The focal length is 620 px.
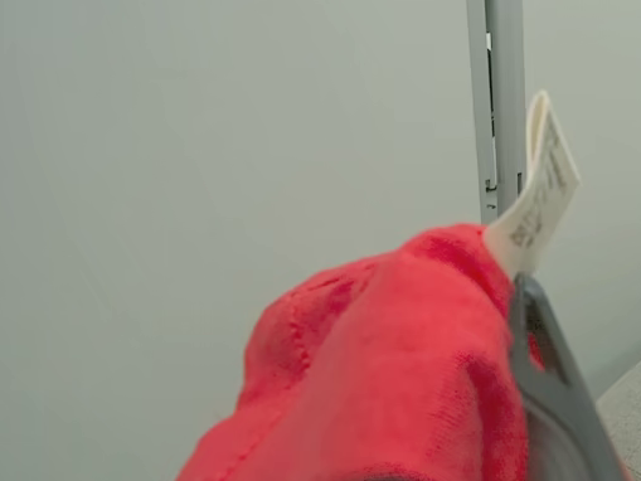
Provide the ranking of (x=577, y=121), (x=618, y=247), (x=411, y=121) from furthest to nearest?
(x=618, y=247), (x=577, y=121), (x=411, y=121)

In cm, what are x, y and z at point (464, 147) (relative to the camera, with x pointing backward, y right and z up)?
(-68.6, 16.2, 10.7)

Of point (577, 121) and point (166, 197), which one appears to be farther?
point (577, 121)

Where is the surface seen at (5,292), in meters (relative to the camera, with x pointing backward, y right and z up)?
(-0.495, -0.218, -0.038)

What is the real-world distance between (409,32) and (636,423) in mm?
428

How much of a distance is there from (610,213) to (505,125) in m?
0.246

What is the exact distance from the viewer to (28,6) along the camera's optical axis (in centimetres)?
46.1

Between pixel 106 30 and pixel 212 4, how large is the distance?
0.082m

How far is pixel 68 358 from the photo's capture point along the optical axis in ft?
1.729

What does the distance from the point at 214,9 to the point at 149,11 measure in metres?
0.050

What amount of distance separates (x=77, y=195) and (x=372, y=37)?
0.290m

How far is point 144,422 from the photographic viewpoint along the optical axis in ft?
1.858

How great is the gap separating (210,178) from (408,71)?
0.227 meters

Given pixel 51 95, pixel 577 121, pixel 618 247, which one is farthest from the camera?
pixel 618 247

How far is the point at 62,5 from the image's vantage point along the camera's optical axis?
18.50 inches

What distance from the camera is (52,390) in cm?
52.6

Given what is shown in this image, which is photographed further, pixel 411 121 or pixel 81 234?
pixel 411 121

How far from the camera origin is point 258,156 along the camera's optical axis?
56.7 cm

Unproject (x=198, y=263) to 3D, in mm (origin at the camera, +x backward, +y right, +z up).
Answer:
(-562, -99, -20)

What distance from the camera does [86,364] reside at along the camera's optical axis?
0.534 meters

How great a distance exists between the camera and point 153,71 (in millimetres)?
509

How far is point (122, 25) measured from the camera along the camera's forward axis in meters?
0.491

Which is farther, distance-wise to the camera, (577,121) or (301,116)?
(577,121)
